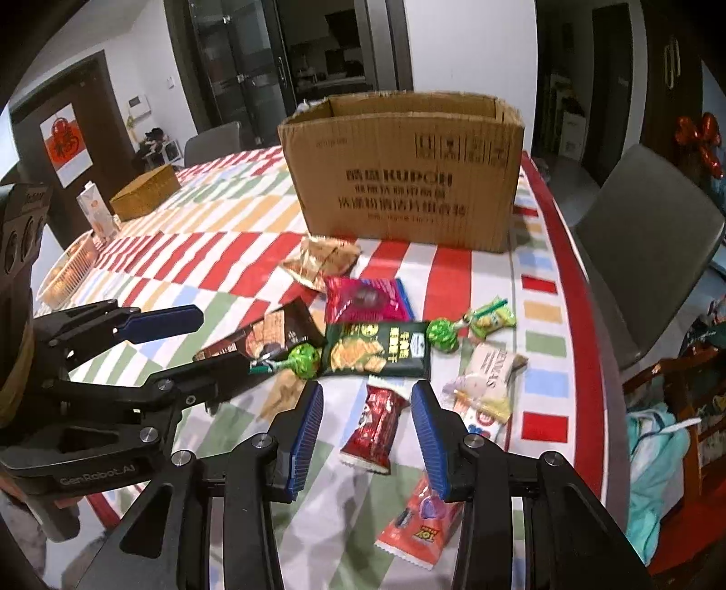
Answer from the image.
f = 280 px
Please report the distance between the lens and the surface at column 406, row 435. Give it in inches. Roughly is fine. Approximately 7 in
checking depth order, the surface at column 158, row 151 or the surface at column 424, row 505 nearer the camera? The surface at column 424, row 505
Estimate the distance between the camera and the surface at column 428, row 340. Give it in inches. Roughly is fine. Approximately 8 in
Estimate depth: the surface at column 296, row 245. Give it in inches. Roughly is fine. Approximately 13 in
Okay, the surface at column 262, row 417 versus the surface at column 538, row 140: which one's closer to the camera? The surface at column 262, row 417
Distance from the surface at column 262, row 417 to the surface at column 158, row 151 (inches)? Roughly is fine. Approximately 92 in
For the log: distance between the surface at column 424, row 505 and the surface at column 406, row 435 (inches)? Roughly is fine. Approximately 2 in
